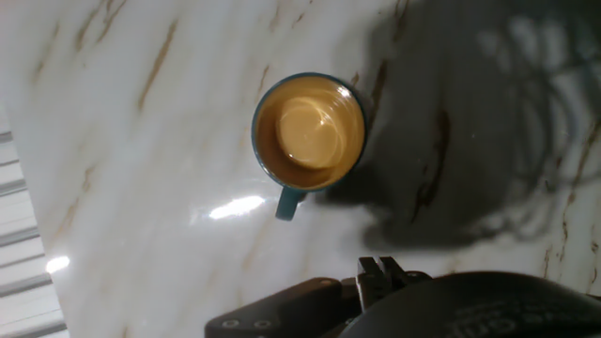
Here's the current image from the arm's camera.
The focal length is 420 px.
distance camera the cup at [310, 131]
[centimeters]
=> 39.5cm
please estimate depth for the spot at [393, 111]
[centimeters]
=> 40.0cm
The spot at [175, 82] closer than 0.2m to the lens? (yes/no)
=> no
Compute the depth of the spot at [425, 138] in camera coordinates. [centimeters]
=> 40.2cm
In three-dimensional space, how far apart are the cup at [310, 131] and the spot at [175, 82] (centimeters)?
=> 13.3cm
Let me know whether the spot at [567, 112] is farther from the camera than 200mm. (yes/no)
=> yes
